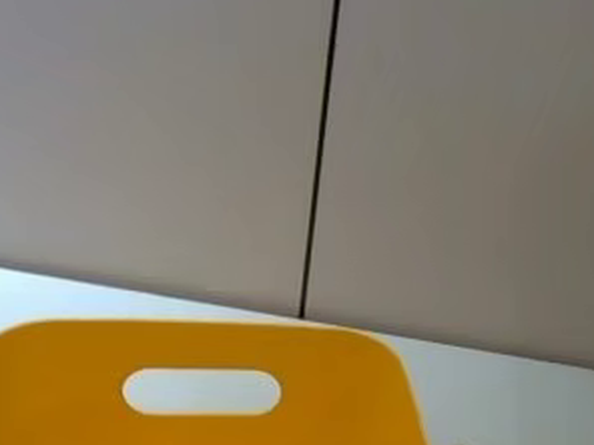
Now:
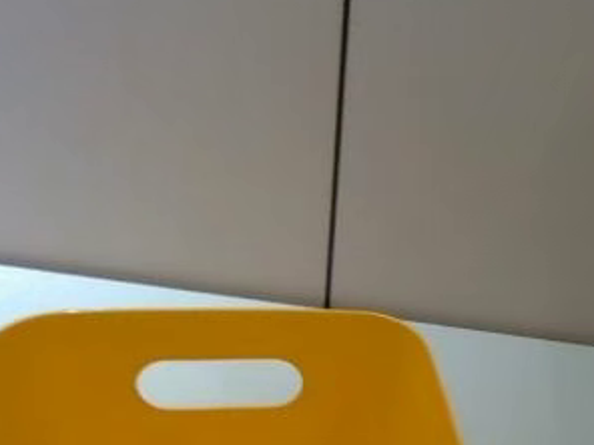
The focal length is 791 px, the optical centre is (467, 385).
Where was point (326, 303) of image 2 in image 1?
[301, 312]
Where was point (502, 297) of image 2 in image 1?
[471, 314]
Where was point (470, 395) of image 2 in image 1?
[438, 408]
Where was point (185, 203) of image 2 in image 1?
[169, 214]
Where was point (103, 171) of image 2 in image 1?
[90, 180]
